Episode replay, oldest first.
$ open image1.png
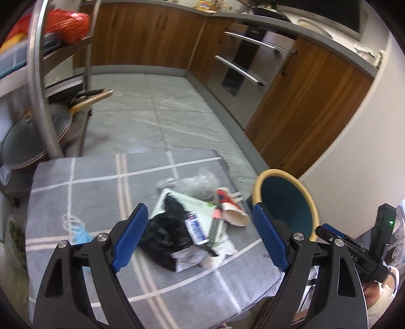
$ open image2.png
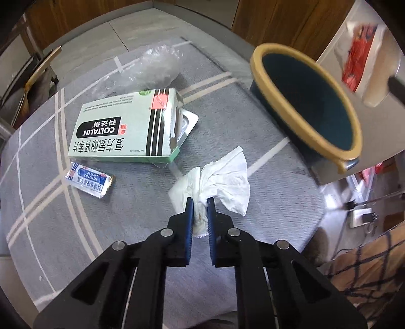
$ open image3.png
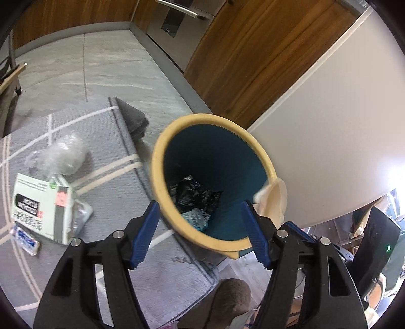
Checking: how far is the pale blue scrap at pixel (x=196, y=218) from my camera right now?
370 millimetres
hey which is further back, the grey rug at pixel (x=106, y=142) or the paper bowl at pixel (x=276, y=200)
The paper bowl
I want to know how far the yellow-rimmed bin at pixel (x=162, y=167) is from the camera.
210 millimetres
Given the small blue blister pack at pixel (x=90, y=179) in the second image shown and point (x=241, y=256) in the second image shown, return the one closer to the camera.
Point (x=241, y=256) in the second image shown
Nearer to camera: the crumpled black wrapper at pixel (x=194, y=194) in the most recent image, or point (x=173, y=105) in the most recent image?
The crumpled black wrapper at pixel (x=194, y=194) in the most recent image
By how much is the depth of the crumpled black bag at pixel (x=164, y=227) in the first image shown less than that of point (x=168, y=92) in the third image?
501 millimetres
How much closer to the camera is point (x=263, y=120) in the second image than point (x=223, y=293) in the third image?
167 millimetres
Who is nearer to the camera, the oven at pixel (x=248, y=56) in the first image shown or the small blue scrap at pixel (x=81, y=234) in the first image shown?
The small blue scrap
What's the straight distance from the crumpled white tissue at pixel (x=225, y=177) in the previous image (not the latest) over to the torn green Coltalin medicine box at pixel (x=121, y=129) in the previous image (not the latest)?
106 millimetres
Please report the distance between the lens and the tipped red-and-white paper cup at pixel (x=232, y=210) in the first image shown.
275 millimetres
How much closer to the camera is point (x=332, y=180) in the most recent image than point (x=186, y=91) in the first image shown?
1018 millimetres
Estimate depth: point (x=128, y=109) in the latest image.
316 millimetres
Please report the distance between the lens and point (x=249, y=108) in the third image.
465 millimetres
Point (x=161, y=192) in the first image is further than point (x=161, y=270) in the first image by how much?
103 millimetres
